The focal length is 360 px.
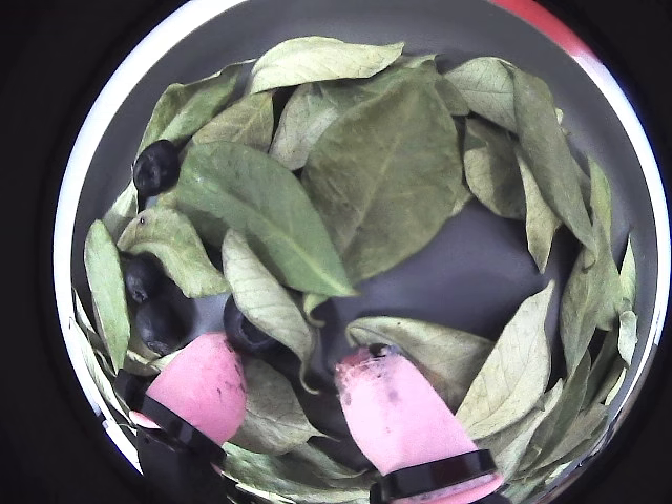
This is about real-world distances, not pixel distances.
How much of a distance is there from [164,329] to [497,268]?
10.2 cm

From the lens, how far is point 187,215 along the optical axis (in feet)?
0.342

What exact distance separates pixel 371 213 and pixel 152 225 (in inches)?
2.52

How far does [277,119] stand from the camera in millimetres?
109

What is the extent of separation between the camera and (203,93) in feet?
0.362

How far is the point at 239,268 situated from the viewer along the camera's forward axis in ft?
0.323

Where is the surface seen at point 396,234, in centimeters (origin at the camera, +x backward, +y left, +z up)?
(-10.6, -2.6, 1.2)

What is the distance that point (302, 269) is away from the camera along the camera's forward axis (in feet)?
0.329

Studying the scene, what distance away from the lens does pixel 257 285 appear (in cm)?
9.9

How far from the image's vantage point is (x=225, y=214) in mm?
102

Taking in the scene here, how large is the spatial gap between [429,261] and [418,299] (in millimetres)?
12

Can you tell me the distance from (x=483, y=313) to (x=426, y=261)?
0.023 meters

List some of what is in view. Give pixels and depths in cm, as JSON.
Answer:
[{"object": "leaf", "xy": [264, 293], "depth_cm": 9.9}, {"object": "bowl", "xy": [479, 268], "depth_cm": 11.0}]

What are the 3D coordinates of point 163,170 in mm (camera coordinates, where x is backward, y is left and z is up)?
(-105, 41, 30)

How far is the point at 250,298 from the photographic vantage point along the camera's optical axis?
9.8 cm
